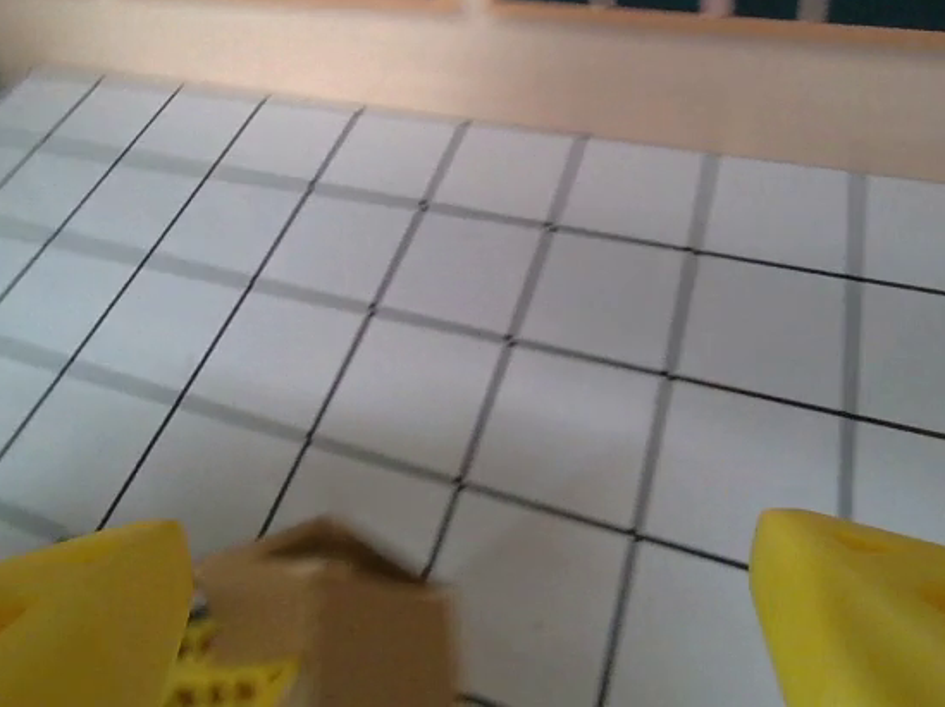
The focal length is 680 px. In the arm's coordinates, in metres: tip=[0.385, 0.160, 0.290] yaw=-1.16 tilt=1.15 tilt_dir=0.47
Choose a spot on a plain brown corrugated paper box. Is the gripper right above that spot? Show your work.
Plain brown corrugated paper box: at (308, 594)
Going straight down, the gripper lands: below the image
Error right in the image ≈ -0.057 m
Error up in the image ≈ 0.024 m
Image right, in the arm's axes = (cos(yaw), sin(yaw)) = (cos(-1.16), sin(-1.16)) = (0.399, -0.917)
Image up, in the arm's axes = (-sin(yaw), cos(yaw)) = (0.917, 0.399)
Move = error right * image right + error up * image up = -0.057 * (0.399, -0.917) + 0.024 * (0.917, 0.399) = (-0.001, 0.062) m
New position = tip + move = (0.385, 0.160) + (-0.001, 0.062) = (0.384, 0.222) m
Distance to move = sqrt((-0.001)^2 + 0.062^2) = 0.062 m
Lined up (within 0.02 m)? 0.062 >= 0.02, so no
